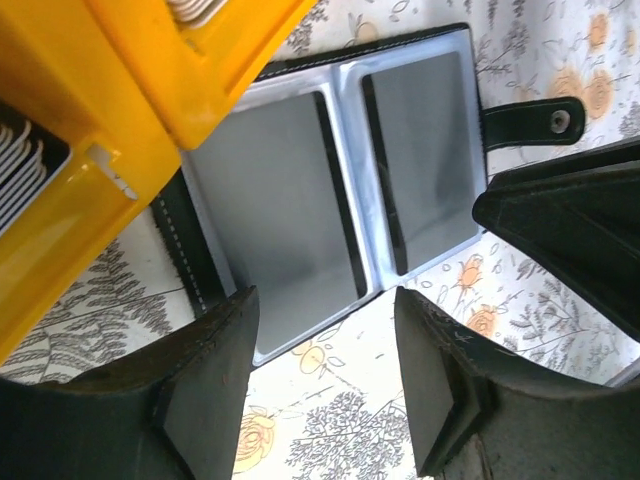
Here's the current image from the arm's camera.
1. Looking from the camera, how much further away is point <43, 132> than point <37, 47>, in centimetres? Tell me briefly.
Around 2.1 cm deeper.
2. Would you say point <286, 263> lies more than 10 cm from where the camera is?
Yes
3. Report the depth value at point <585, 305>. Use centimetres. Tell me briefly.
31.7 cm, roughly.
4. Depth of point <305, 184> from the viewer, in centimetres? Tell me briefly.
Maybe 15.8 cm.
